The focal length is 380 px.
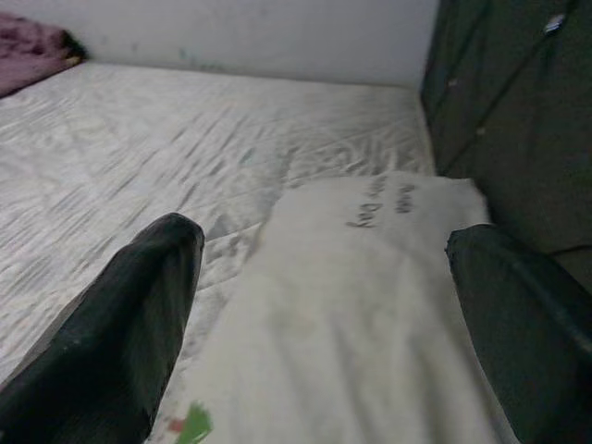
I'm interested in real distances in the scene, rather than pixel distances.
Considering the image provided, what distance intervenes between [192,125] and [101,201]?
0.361m

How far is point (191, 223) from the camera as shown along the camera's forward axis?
0.097 m

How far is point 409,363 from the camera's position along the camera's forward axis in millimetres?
282

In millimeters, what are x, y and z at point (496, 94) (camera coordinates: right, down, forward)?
(276, -173, 521)

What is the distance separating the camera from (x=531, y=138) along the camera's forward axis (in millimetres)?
405

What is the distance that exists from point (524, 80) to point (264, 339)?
1.354 ft

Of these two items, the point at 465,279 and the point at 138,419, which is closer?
the point at 138,419

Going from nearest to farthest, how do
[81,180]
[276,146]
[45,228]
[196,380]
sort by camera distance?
[196,380] → [45,228] → [81,180] → [276,146]

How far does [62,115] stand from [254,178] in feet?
2.120

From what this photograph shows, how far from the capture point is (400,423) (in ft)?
0.817

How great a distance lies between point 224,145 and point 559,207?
731mm

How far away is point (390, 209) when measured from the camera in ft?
1.453

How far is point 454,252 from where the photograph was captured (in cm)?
10.6

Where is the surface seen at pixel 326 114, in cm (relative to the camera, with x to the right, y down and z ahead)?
(8.0, -29.7, 106.7)

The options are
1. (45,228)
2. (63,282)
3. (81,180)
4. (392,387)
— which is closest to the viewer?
(392,387)

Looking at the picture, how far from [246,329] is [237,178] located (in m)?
0.503

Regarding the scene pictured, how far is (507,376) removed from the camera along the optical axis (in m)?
0.079

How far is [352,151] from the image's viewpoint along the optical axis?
2.972ft

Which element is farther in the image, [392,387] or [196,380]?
[196,380]

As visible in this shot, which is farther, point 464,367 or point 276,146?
point 276,146

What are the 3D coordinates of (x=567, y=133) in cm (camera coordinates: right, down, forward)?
(24.4, -7.7, 33.9)

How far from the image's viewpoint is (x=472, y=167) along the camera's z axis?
22.99 inches

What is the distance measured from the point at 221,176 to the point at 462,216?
1.723ft
